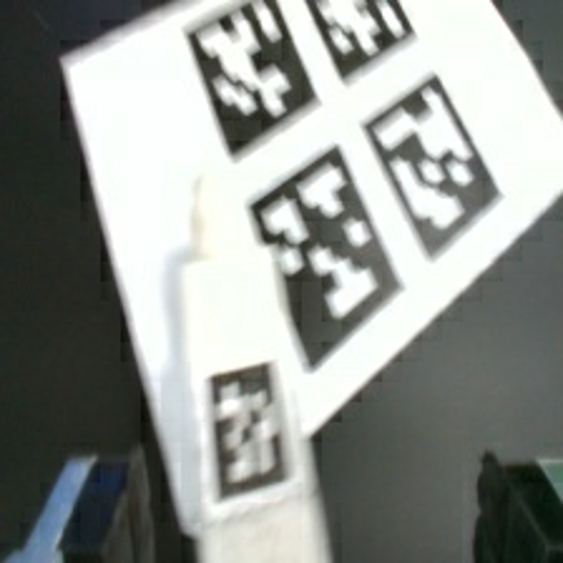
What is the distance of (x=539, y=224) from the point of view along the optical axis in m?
0.18

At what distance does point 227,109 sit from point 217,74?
0.043 ft

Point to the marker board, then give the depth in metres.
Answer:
(139, 177), 0.165 metres

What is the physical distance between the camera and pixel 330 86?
0.630 feet

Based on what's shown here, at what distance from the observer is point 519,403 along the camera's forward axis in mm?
154

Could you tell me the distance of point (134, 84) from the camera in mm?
179

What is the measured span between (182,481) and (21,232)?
0.278 feet

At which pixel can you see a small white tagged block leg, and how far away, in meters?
(242, 390), 0.110 meters

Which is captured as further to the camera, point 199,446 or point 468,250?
point 468,250

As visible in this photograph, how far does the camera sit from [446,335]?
6.26 inches

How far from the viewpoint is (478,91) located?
0.664 ft

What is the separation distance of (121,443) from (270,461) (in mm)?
59

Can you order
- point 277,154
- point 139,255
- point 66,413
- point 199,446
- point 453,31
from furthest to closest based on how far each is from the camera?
point 453,31 → point 277,154 → point 139,255 → point 66,413 → point 199,446

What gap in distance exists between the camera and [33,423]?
0.13m

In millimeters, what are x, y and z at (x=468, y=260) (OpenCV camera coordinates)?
(79, -4, 171)

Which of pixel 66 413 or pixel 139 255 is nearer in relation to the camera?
pixel 66 413

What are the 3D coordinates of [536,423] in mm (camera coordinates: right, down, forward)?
(96, 32, 153)

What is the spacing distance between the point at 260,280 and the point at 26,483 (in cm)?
8.4

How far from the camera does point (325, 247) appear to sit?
165mm
